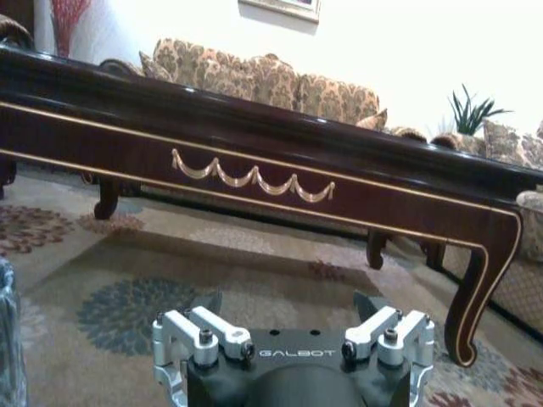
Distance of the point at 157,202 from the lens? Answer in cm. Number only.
183.8
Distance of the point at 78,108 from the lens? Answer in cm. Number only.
70.0
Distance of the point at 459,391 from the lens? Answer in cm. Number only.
77.7
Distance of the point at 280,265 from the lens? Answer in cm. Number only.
132.9
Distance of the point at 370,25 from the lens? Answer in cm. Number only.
265.0
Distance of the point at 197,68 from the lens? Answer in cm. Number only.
228.2
